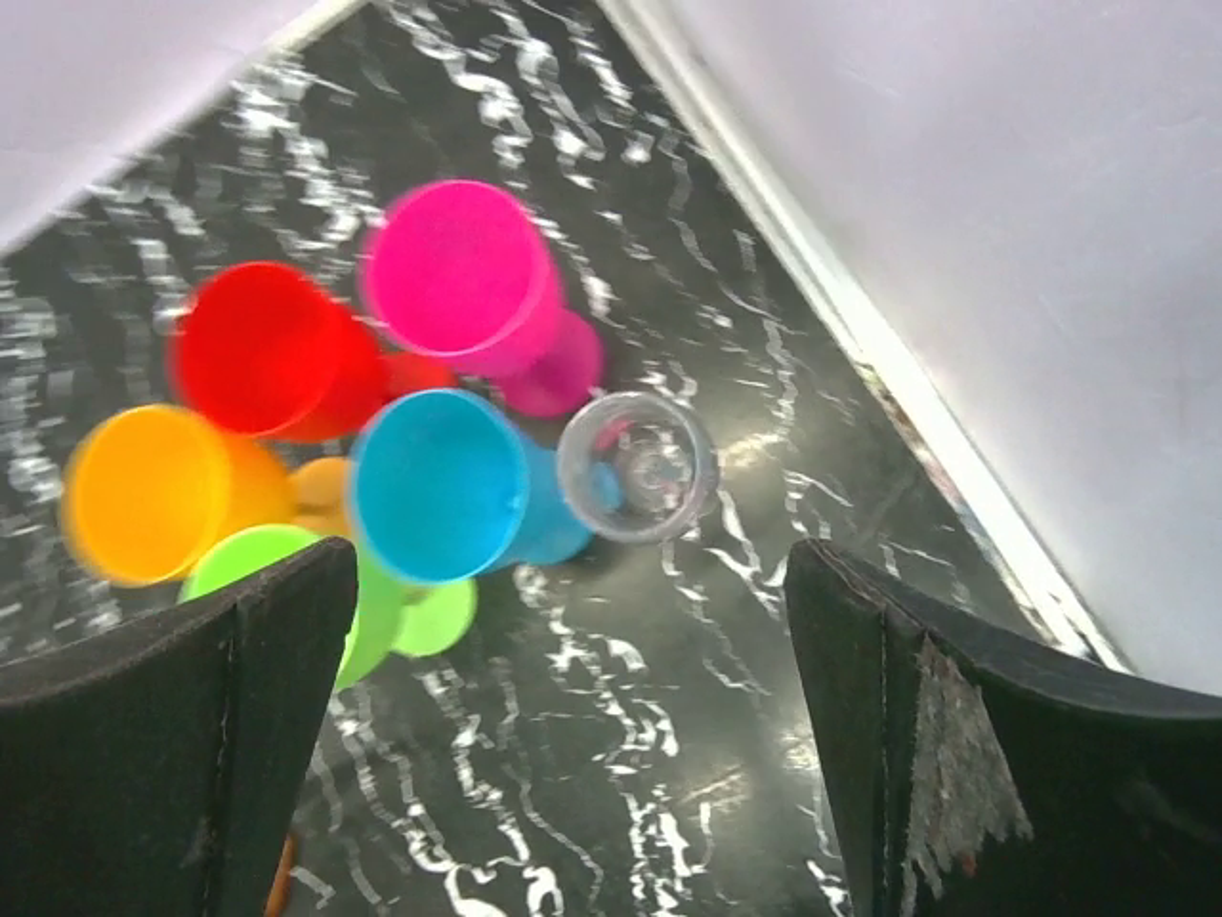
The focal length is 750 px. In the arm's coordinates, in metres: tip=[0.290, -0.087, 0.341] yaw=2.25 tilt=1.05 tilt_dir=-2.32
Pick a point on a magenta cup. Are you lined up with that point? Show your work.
Magenta cup: at (461, 277)
Spot straight below the gripper: (703, 572)
Gap right in the picture: about -0.109 m
Gap up in the picture: about 0.144 m
Picture right, in the arm's axes = (cos(yaw), sin(yaw)) = (cos(2.25), sin(2.25)) = (-0.628, 0.778)
Picture up, in the arm's axes = (-sin(yaw), cos(yaw)) = (-0.778, -0.628)
Move = gap right * picture right + gap up * picture up = -0.109 * (-0.628, 0.778) + 0.144 * (-0.778, -0.628) = (-0.044, -0.175) m
New position = tip + move = (0.290, -0.087) + (-0.044, -0.175) = (0.246, -0.262) m
Distance to move = sqrt((-0.044)^2 + (-0.175)^2) = 0.180 m
Lined up (within 0.02 m)? 0.180 >= 0.02, so no
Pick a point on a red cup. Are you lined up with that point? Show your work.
Red cup: at (273, 362)
Spot straight below the gripper: (703, 572)
Gap right in the picture: about -0.204 m
Gap up in the picture: about 0.103 m
Picture right, in the arm's axes = (cos(yaw), sin(yaw)) = (cos(2.25), sin(2.25)) = (-0.628, 0.778)
Picture up, in the arm's axes = (-sin(yaw), cos(yaw)) = (-0.778, -0.628)
Move = gap right * picture right + gap up * picture up = -0.204 * (-0.628, 0.778) + 0.103 * (-0.778, -0.628) = (0.048, -0.223) m
New position = tip + move = (0.290, -0.087) + (0.048, -0.223) = (0.338, -0.310) m
Distance to move = sqrt(0.048^2 + (-0.223)^2) = 0.228 m
Lined up (within 0.02 m)? 0.228 >= 0.02, so no
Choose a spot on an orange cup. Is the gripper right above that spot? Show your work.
Orange cup: at (163, 486)
Spot straight below the gripper: (703, 572)
Gap right in the picture: about -0.257 m
Gap up in the picture: about 0.040 m
Picture right, in the arm's axes = (cos(yaw), sin(yaw)) = (cos(2.25), sin(2.25)) = (-0.628, 0.778)
Picture up, in the arm's axes = (-sin(yaw), cos(yaw)) = (-0.778, -0.628)
Move = gap right * picture right + gap up * picture up = -0.257 * (-0.628, 0.778) + 0.040 * (-0.778, -0.628) = (0.130, -0.225) m
New position = tip + move = (0.290, -0.087) + (0.130, -0.225) = (0.420, -0.312) m
Distance to move = sqrt(0.130^2 + (-0.225)^2) = 0.260 m
Lined up (within 0.02 m)? 0.260 >= 0.02, so no
